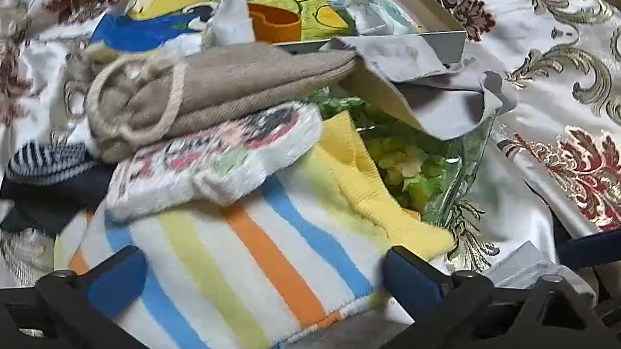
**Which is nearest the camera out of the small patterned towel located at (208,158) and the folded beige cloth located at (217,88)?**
The small patterned towel, by the look of it.

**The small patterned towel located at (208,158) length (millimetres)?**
Roughly 97 millimetres at its longest.

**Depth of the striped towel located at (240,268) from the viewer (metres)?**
Close to 0.148 metres.

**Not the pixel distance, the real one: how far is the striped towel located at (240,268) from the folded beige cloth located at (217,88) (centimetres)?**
roughly 8.4 centimetres

